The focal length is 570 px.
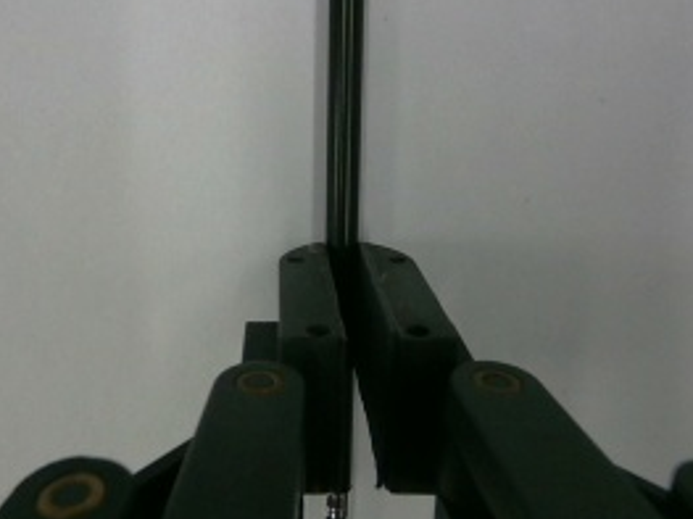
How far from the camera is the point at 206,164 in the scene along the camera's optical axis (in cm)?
10.5

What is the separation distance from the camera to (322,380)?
7.3 centimetres

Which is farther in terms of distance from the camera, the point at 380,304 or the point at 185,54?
the point at 185,54

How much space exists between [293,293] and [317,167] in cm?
3.4

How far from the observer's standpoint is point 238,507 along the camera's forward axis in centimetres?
4.8

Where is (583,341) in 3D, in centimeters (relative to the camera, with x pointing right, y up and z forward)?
(4.7, -1.6, 12.0)

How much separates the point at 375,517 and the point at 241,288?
51 millimetres

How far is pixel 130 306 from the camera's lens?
0.359ft

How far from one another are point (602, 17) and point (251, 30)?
0.063 meters

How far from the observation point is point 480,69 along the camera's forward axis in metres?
0.107

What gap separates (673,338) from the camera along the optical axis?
0.398 feet

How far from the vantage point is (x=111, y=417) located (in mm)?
114

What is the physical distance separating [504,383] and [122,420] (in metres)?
0.082

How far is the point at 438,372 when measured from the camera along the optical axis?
74 mm

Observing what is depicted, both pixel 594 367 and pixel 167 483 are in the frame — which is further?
pixel 594 367

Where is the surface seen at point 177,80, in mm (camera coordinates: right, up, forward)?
(-31, 33, 101)

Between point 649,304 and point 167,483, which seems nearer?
point 167,483
